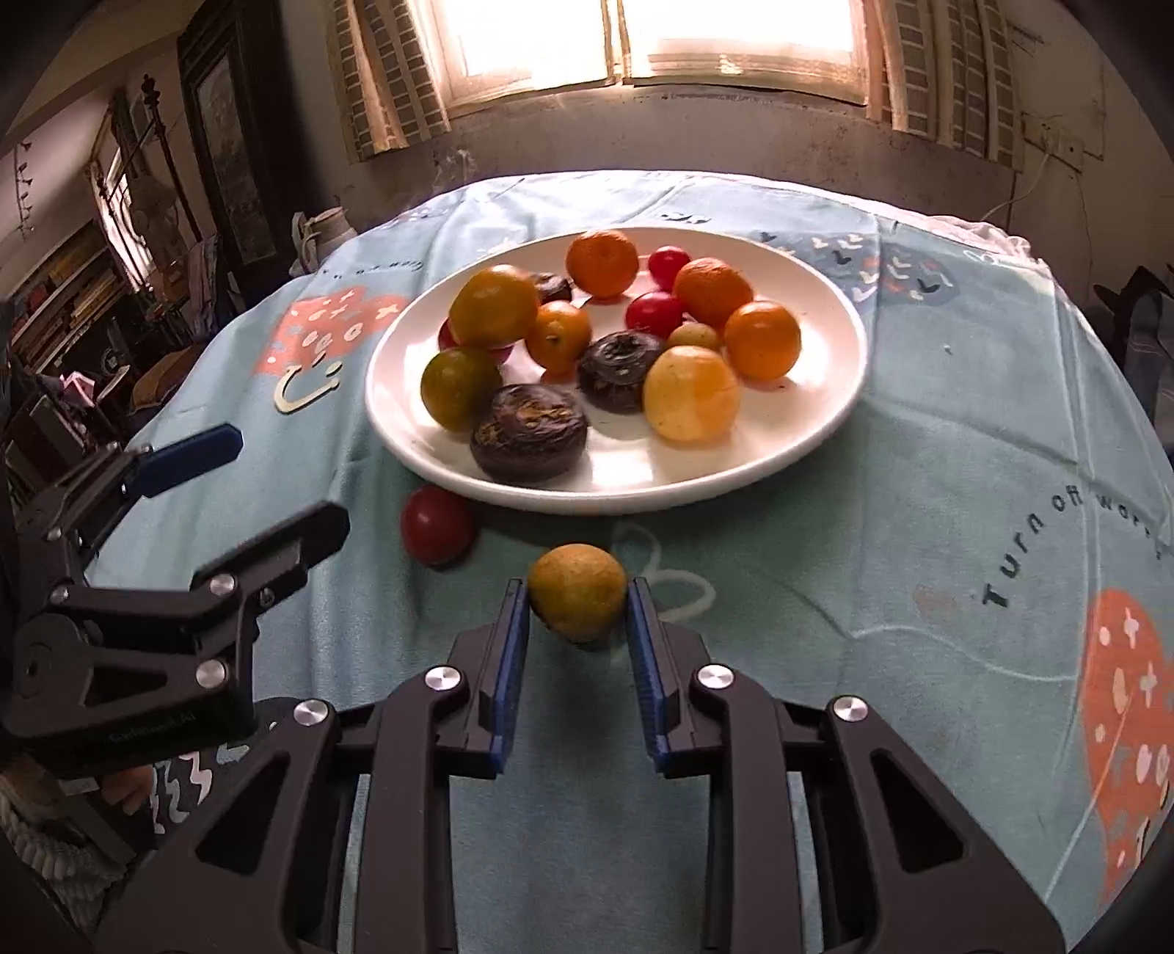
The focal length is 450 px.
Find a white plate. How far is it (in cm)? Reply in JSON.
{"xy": [822, 434], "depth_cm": 13.7}
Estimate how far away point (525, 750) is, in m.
0.119
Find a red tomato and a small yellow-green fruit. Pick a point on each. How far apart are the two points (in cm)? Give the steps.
Red tomato: at (437, 525), depth ≈ 15.8 cm
Small yellow-green fruit: at (578, 591), depth ≈ 11.6 cm
Difference across the image ≈ 5.3 cm
Depth difference = 15.8 - 11.6 = 4.2 cm
Distance = sqrt(difference across the image^2 + depth difference^2) = sqrt(5.3^2 + 4.2^2) = 6.8 cm
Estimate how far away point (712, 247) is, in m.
0.269
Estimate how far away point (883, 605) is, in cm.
12.3
